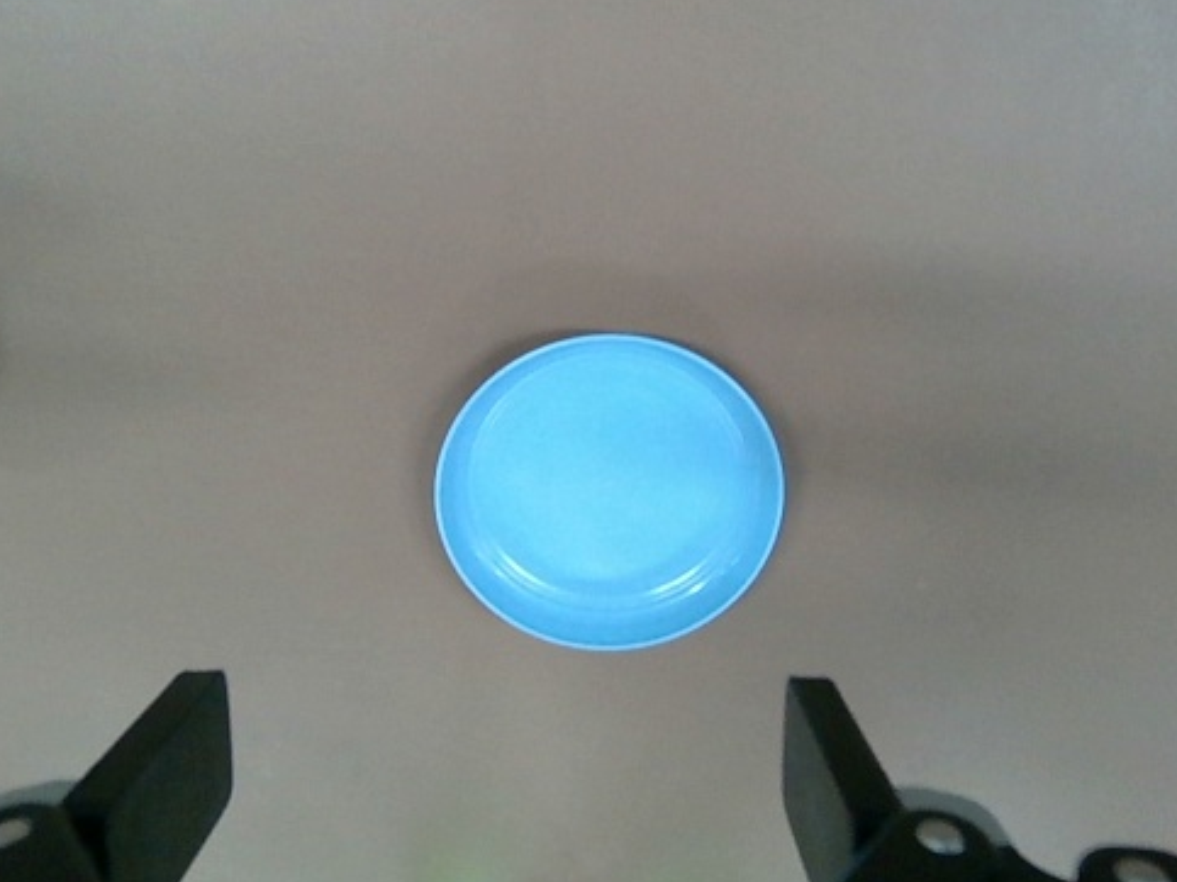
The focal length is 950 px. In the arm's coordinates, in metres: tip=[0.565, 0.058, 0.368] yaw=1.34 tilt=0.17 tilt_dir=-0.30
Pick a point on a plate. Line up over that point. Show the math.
Plate: pixel (610, 488)
Where the gripper would land: (559, 272)
Offset right in the picture ~ 0.027 m
Offset up in the picture ~ -0.128 m
Picture right, in the arm's axes = (cos(yaw), sin(yaw)) = (cos(1.34), sin(1.34)) = (0.229, 0.973)
Picture up, in the arm's axes = (-sin(yaw), cos(yaw)) = (-0.973, 0.229)
Move = offset right * picture right + offset up * picture up = 0.027 * (0.229, 0.973) + (-0.128) * (-0.973, 0.229) = (0.131, -0.003) m
Goal = tip + move = (0.565, 0.058) + (0.131, -0.003) = (0.696, 0.055) m
Distance to move = sqrt(0.131**2 + (-0.003)**2) = 0.131 m
Lined up already (within 0.02 m)? 0.131 >= 0.02, so no
